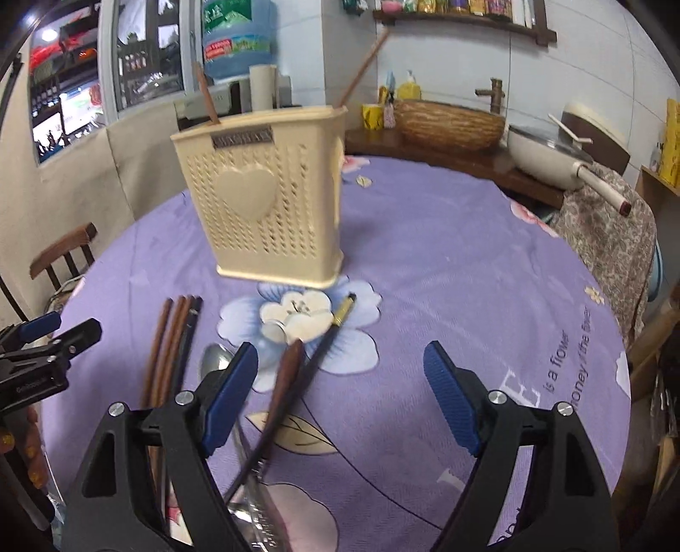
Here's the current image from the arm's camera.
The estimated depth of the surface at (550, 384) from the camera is 15 centimetres.
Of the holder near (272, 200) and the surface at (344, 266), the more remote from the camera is the surface at (344, 266).
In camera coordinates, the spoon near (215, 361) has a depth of 17 centimetres.
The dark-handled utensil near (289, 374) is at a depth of 17 centimetres.
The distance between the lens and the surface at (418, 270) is 26 centimetres.
